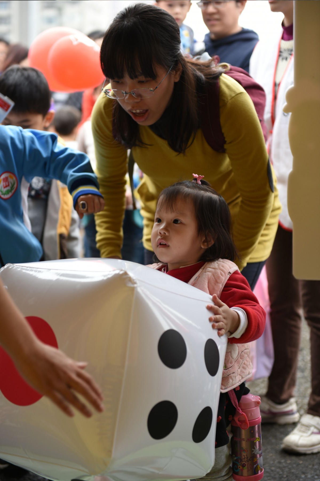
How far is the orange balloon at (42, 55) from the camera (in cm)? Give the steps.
Endpoints: (65, 26), (51, 90)
Physical span ≈ 20.5 cm
Span in pixels = sqrt((65 - 51)^2 + (90 - 26)^2) = 66 px
Focal length ≈ 1210 px
Depth = focal length * physical span / span in pixels = 1210 * 20.5 / 66 = 375.8 cm
